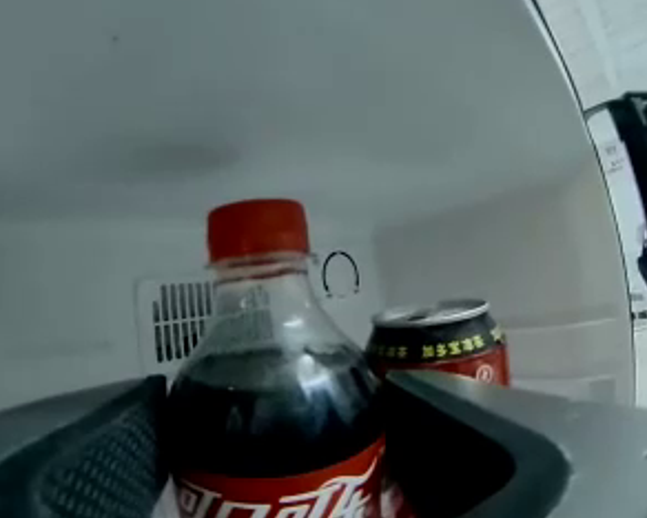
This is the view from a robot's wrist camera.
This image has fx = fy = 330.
distance the red can at pixel (439,350) to the spot at (89,107) ... 140 mm
the red can at pixel (439,350) observed depth ... 127 mm
nearer of the spot at (12,377) and the spot at (242,333) ... the spot at (242,333)
